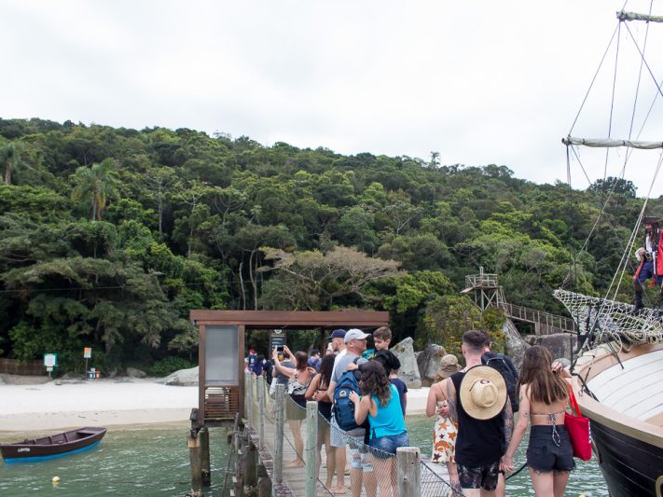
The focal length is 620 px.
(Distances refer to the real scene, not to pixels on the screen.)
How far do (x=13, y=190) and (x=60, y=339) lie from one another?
12.4 m

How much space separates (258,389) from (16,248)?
97.9ft

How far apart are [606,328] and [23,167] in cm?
5033

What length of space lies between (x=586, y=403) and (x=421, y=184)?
61.9 metres

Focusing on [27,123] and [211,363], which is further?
[27,123]

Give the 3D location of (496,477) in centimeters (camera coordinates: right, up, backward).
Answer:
(127, -177, -478)

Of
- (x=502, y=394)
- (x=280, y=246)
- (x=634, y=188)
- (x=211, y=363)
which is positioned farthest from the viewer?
(x=634, y=188)

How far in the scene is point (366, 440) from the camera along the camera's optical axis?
224 inches

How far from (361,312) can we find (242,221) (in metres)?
33.3

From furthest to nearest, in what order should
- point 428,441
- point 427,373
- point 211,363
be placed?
point 427,373
point 428,441
point 211,363

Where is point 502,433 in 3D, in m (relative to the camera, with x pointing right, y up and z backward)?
(1.30, -1.41, -4.74)

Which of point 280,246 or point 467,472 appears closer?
point 467,472

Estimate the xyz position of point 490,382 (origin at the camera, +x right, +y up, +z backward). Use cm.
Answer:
(118, -99, -460)

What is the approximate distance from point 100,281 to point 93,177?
437 inches

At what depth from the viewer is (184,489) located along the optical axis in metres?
15.2

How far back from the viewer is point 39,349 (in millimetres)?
34210

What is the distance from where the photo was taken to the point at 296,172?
63489 millimetres

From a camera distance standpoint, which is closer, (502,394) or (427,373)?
(502,394)

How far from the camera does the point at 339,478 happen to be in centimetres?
618

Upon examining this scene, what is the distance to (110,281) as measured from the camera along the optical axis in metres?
36.5

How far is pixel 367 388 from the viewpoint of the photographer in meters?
5.24

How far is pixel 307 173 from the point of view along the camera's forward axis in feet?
196

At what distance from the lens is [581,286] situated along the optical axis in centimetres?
4113
